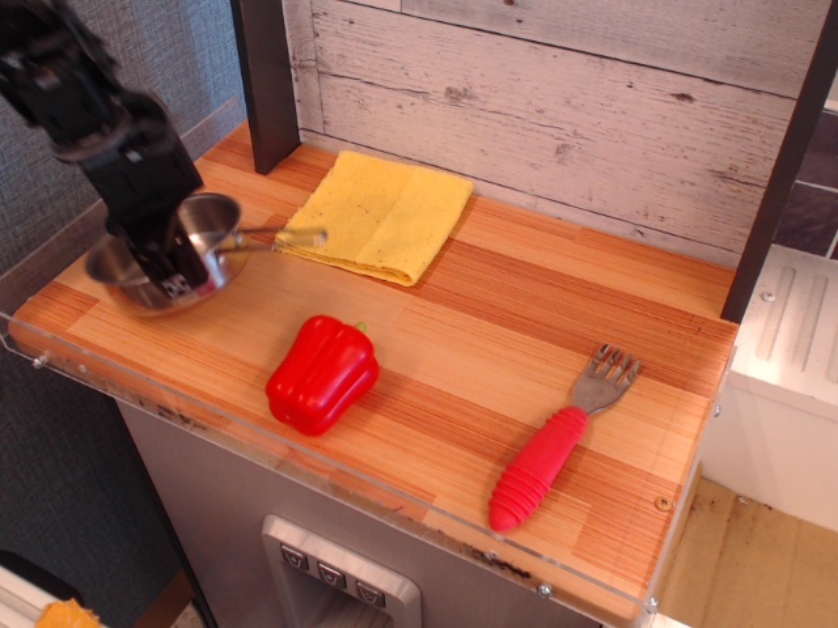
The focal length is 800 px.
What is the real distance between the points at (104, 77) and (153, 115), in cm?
2.8
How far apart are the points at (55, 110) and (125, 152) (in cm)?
3.5
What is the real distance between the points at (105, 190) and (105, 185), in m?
0.003
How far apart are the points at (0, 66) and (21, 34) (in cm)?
4.5
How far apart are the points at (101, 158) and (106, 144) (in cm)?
1.1
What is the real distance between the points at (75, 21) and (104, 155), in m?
0.059
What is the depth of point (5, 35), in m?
0.317
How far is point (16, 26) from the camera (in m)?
0.312
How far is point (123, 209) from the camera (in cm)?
39.8
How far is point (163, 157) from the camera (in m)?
0.391
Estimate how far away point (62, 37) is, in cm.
37.3
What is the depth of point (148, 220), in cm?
39.8
